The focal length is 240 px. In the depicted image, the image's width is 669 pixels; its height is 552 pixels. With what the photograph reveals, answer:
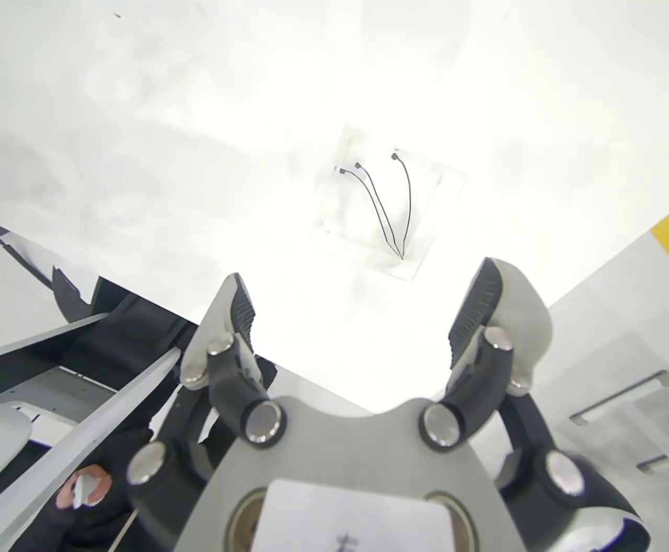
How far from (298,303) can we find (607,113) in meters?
0.313

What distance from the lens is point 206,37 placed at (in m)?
0.168

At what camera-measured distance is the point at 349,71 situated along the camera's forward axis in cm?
17.4

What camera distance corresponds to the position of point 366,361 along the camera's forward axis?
0.943 ft

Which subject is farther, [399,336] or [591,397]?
[591,397]

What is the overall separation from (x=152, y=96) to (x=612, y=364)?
179.2cm

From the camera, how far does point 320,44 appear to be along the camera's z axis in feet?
0.551

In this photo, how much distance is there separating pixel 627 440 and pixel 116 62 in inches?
94.81

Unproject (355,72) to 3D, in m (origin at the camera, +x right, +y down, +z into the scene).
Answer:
(0.001, -0.139, 0.174)

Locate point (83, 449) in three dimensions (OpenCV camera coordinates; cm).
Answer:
(-45.3, 32.1, 38.5)

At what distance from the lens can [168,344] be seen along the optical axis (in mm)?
633

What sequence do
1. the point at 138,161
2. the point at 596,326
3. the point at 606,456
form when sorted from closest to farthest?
the point at 138,161
the point at 596,326
the point at 606,456

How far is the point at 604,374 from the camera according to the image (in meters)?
1.140

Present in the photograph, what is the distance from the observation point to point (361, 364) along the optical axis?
289 mm

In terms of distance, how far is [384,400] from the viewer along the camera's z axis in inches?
12.23

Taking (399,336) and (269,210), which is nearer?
(269,210)

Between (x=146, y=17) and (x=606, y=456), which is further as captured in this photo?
(x=606, y=456)

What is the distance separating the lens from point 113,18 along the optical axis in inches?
6.48

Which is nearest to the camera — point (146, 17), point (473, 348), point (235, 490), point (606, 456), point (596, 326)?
point (235, 490)

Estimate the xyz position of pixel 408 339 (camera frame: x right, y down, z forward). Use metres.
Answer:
(0.063, 0.095, 0.272)

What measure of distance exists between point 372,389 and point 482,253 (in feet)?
0.716

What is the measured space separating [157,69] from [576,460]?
2.361 meters

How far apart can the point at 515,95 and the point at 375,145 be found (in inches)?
4.33
